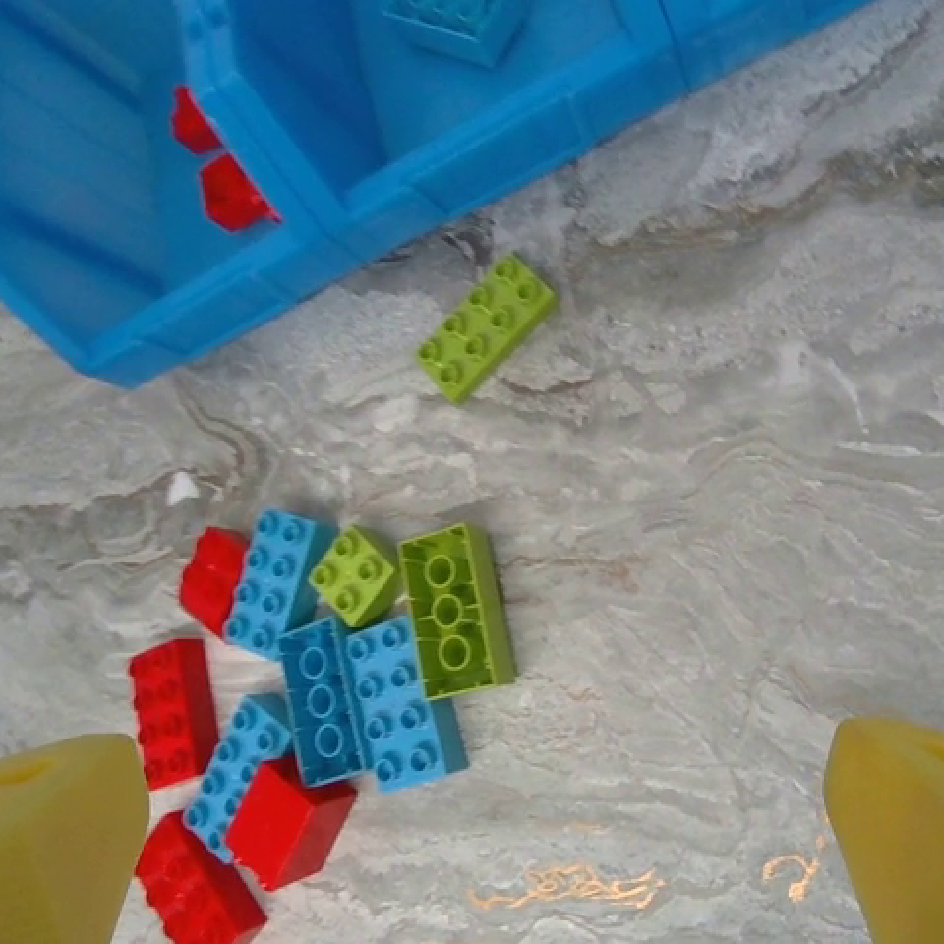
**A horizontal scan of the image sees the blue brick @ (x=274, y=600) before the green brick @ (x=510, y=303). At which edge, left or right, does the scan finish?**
Right

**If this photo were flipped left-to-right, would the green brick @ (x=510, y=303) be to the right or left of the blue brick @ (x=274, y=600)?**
Left

